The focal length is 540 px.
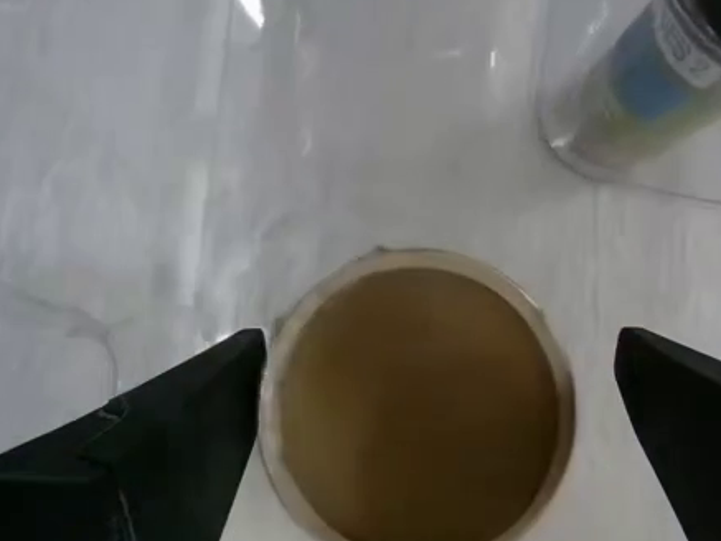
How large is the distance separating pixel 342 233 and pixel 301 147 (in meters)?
0.04

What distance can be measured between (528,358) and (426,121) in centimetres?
15.1

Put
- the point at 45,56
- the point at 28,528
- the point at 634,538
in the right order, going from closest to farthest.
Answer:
the point at 28,528
the point at 634,538
the point at 45,56

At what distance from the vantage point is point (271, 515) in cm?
20.3

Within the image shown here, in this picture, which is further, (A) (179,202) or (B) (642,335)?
(A) (179,202)

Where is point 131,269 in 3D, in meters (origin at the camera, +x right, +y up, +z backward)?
(-0.088, 0.000, -0.215)

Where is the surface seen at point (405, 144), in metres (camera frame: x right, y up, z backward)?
(0.019, 0.053, -0.226)

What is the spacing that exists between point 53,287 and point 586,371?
0.21m

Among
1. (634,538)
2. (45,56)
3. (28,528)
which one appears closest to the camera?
(28,528)

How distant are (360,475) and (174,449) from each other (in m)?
0.04

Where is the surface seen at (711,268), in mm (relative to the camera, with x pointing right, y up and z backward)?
(153, 1, -222)

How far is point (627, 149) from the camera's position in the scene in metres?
0.20

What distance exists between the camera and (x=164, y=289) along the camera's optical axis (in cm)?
21.4

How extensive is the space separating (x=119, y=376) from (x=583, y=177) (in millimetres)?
204

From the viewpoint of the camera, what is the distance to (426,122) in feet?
0.75

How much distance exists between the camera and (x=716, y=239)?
224 millimetres

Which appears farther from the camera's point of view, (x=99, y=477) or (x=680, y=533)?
(x=680, y=533)

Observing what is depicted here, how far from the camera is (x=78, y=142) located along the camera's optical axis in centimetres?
22.3

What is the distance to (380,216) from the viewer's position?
0.726 feet

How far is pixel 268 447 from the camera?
0.315 feet

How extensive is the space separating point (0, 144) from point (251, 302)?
0.12 meters

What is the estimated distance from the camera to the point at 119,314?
0.697 ft

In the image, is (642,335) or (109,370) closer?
(642,335)
